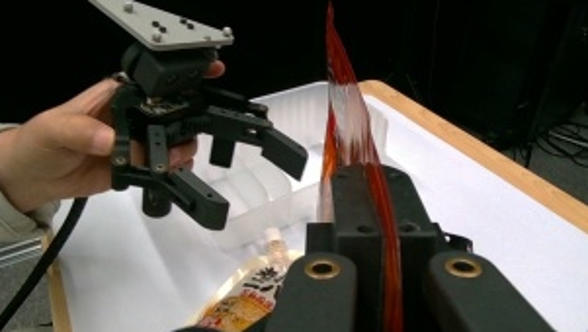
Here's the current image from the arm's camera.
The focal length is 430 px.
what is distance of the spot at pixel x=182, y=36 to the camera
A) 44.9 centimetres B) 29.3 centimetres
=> B
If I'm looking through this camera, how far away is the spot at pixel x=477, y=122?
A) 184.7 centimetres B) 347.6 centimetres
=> A
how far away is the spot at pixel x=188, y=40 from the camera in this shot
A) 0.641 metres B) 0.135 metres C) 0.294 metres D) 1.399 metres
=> C
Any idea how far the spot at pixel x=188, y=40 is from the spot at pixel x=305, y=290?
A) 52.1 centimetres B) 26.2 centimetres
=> B
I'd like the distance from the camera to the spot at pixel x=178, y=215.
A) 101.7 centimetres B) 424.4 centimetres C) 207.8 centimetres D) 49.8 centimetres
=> D
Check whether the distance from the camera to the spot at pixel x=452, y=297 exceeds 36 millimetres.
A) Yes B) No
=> A
